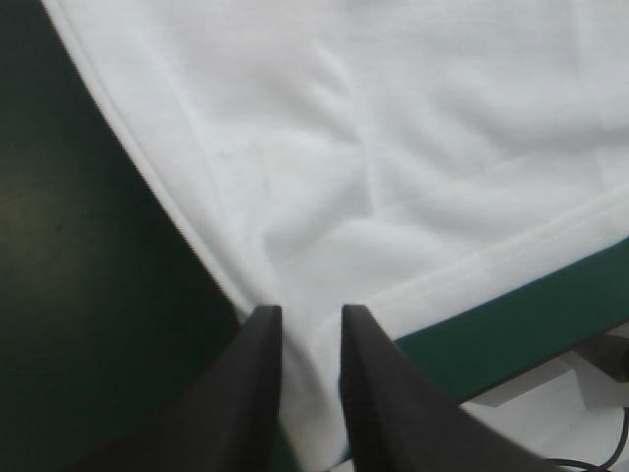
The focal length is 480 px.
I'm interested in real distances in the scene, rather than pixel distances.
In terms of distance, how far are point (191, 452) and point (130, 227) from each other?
105mm

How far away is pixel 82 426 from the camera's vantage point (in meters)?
0.17

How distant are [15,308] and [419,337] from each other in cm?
13.5

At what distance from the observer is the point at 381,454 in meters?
0.07

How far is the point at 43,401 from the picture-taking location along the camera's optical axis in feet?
0.53

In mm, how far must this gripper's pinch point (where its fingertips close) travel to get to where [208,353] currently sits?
63

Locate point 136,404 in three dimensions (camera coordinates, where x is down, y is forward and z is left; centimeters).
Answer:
(6.6, 16.8, 6.0)

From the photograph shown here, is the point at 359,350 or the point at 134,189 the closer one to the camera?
the point at 359,350

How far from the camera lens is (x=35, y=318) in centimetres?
15.6

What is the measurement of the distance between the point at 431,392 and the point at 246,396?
0.098ft

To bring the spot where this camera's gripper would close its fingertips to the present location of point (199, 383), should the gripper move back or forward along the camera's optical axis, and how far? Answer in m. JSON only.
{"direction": "back", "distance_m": 0.039}

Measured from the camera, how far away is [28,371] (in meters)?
0.16

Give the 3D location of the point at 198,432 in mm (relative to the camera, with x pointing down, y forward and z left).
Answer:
(30, 67, 15)

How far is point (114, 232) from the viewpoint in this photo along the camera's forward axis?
0.506 ft

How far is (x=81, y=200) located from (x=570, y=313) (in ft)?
0.58

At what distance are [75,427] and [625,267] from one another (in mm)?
206

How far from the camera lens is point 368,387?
0.269ft

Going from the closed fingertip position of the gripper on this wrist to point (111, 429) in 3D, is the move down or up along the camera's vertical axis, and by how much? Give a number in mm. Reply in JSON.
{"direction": "down", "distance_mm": 43}

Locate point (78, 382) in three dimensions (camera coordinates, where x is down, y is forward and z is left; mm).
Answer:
(56, 163, 77)

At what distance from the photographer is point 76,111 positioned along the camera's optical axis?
145mm

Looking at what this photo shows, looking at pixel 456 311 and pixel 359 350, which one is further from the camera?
pixel 456 311

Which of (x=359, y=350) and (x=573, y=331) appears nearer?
(x=359, y=350)

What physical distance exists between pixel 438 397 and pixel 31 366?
139 mm

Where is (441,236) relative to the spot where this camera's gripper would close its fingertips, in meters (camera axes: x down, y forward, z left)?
(-0.023, 0.055, -0.046)

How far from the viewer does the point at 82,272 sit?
0.15 meters
